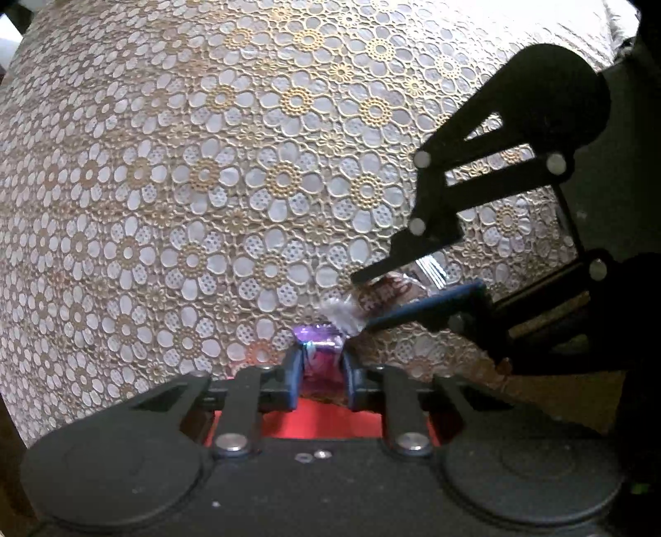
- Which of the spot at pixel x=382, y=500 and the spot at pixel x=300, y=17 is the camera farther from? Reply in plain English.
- That's the spot at pixel x=300, y=17.
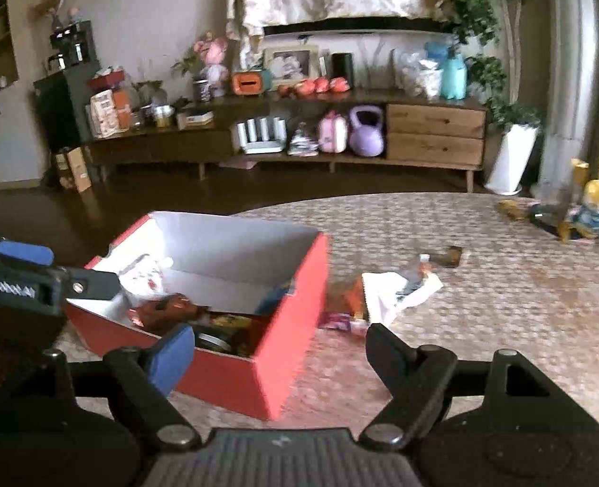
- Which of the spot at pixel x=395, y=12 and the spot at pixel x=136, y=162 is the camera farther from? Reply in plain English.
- That's the spot at pixel x=136, y=162.
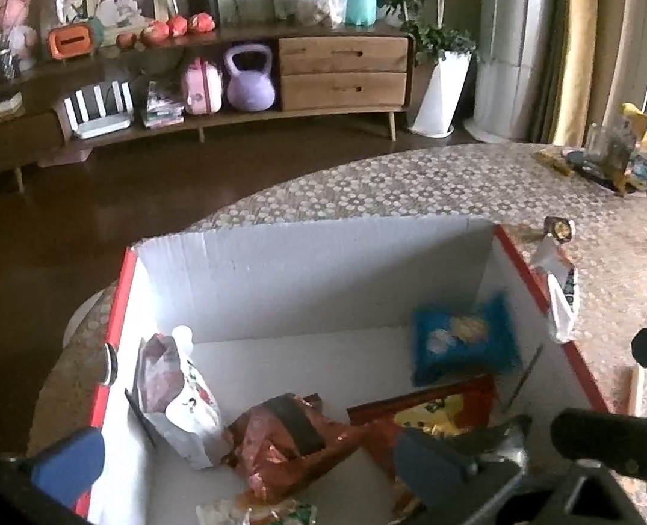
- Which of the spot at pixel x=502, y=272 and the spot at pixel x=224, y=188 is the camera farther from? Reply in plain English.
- That's the spot at pixel x=224, y=188.
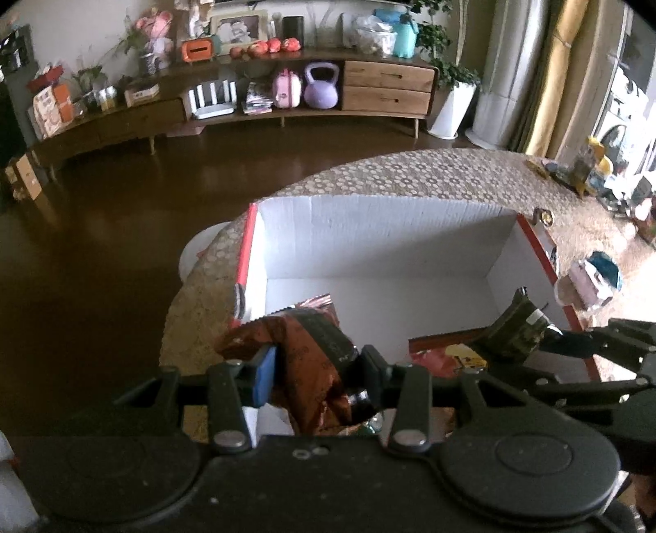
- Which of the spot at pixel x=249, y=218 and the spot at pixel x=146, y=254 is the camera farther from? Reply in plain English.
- That's the spot at pixel x=146, y=254.
